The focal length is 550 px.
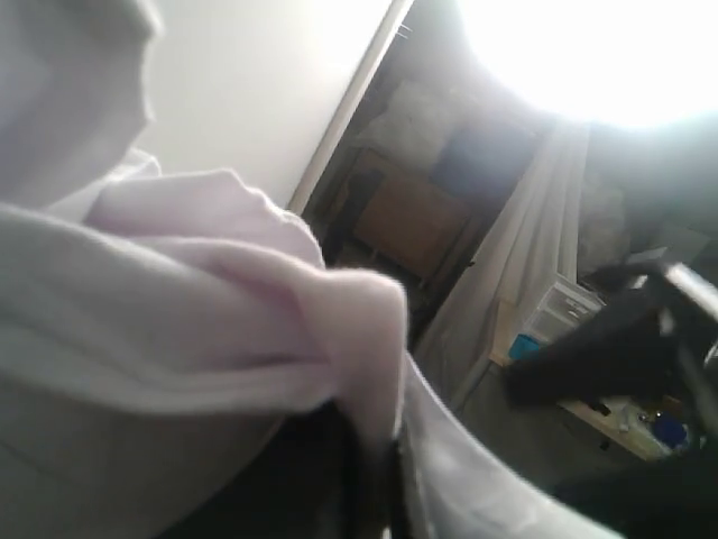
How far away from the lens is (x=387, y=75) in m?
3.227

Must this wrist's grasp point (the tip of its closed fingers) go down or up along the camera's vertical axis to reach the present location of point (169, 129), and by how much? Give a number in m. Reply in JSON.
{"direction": "up", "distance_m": 0.178}

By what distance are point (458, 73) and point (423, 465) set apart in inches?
128.91

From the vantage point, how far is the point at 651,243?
3.434m

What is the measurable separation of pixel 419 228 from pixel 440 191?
0.813 ft

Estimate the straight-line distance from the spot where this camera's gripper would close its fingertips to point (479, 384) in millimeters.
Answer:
1963

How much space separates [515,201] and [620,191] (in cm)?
171.2

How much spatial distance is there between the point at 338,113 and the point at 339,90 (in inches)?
2.62

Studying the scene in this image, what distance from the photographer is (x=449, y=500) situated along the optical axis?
6.5 cm

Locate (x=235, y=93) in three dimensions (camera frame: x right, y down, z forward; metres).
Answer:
(-0.177, -0.219, 0.807)

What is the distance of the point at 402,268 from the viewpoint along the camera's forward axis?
3291 mm

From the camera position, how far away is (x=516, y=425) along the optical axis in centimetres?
196.9

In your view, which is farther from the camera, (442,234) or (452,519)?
(442,234)

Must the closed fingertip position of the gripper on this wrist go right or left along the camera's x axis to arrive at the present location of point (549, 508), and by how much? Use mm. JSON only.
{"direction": "right", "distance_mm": 20}

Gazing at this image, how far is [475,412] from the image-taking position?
6.572 ft

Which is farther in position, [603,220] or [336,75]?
[603,220]

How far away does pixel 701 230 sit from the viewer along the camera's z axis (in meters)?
3.345

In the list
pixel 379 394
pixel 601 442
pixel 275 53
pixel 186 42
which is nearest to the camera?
pixel 379 394

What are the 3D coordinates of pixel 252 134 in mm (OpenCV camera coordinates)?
(-176, -186, 934)

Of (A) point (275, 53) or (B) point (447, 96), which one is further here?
(B) point (447, 96)

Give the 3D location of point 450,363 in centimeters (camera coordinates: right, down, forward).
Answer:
(36.5, 46.4, 215.9)

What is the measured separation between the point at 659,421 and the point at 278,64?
1553mm

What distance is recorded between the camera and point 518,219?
2021 millimetres

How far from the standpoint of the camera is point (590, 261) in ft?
11.400

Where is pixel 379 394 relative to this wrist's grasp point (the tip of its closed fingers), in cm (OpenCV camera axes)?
(0.2, -0.7, -2.7)

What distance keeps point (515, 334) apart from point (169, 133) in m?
1.291

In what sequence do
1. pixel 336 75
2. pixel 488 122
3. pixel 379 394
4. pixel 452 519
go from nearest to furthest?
pixel 452 519
pixel 379 394
pixel 336 75
pixel 488 122
